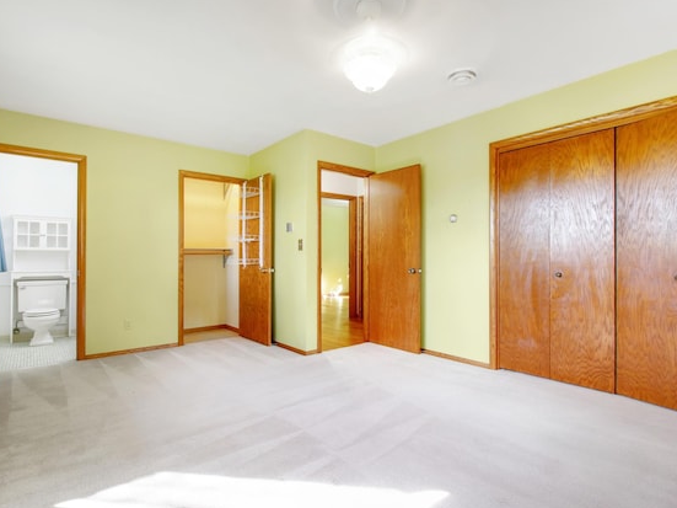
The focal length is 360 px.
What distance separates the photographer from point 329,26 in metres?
2.21

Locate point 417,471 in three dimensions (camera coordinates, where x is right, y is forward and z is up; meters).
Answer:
(0.40, 1.82, -1.10)

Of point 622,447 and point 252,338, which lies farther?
point 252,338

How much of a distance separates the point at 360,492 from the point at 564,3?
9.19 ft

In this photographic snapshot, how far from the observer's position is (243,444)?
6.87 ft

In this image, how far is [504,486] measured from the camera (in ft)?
5.58

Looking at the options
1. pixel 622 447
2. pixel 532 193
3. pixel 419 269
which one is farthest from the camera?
pixel 419 269

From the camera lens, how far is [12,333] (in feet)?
15.1

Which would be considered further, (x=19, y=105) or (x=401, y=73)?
(x=19, y=105)

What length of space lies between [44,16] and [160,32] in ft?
2.07

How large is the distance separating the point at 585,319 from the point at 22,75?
4913 mm

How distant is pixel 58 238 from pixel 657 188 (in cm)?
673

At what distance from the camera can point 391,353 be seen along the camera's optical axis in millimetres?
4104

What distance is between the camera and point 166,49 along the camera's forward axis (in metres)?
2.49

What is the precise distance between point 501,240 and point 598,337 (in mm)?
1117

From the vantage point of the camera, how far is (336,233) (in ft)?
31.0

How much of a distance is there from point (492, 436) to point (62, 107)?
4546 millimetres

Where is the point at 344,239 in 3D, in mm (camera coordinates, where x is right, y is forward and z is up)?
(171, 9632, 396)

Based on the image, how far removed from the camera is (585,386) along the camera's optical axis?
2930 mm

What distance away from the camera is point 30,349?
4279 millimetres

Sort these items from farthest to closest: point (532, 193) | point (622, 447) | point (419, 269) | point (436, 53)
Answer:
point (419, 269) > point (532, 193) > point (436, 53) > point (622, 447)

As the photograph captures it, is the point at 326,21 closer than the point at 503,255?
Yes

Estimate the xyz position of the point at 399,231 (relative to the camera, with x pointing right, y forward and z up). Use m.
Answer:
(0.73, 4.27, 0.26)
